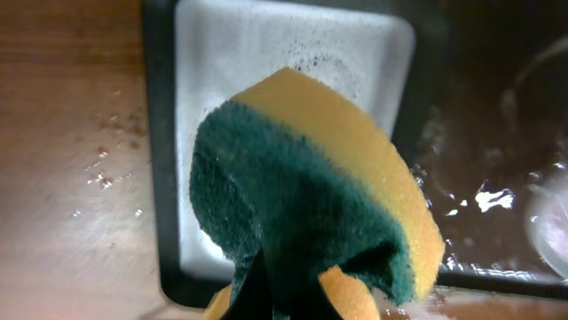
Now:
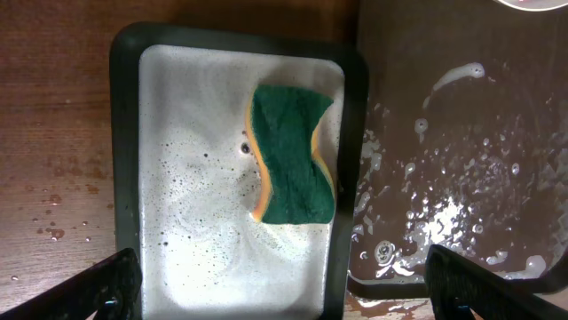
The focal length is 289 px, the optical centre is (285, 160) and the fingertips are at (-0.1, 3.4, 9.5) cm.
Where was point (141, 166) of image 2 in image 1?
[179, 127]
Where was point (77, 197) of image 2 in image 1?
[121, 151]
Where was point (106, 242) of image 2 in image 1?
[147, 195]
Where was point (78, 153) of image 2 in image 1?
[119, 108]
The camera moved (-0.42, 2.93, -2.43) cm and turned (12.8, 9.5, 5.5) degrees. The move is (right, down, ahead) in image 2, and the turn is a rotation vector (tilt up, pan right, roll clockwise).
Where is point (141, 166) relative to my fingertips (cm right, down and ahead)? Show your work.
In image 1: (179, 127)
Lens distortion: small
Without the rotation = (179, 127) rotated by (-12.8, -9.5, -5.5) degrees = (120, 206)
Shift in y = 206 - 166 = 40 px
Pixels from centre = 206 - 160 = 46 px
Depth = (focal length · move down - pixels from centre · move ahead) / shift = (289 · 2.93 - 46 · (-2.43)) / 40 = (846.77 - (-111.78)) / 40 = 958.55 / 40 = 24.0 cm
Right of the camera = (x - centre x) · depth / focal length = (141 - 285) · 24.0 / 289 = -12.0 cm
Down from the camera = (y - centre y) · depth / focal length = (166 - 160) · 24.0 / 289 = 0.5 cm
Offset = (right, down, depth) - fingertips = (-12.0, 0.5, 24.0) - (-0.1, 3.4, 9.5) = (-11.9, -2.9, 14.5) cm
Is that point where the fingertips would close? no
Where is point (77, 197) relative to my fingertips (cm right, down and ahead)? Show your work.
In image 1: (121, 151)
Lens distortion: small
Without the rotation = (121, 151) rotated by (-12.8, -9.5, -5.5) degrees = (48, 240)
Shift in y = 240 - 197 = 43 px
Pixels from centre = 240 - 160 = 80 px
Depth = (focal length · move down - pixels from centre · move ahead) / shift = (289 · 2.93 - 80 · (-2.43)) / 43 = (846.77 - (-194.4)) / 43 = 1041.17 / 43 = 24.2 cm
Right of the camera ≈ -17.6 cm
Down from the camera ≈ 3.1 cm
Offset = (right, down, depth) - fingertips = (-17.6, 3.1, 24.2) - (-0.1, 3.4, 9.5) = (-17.5, -0.3, 14.7) cm
Is that point where the fingertips would close? no
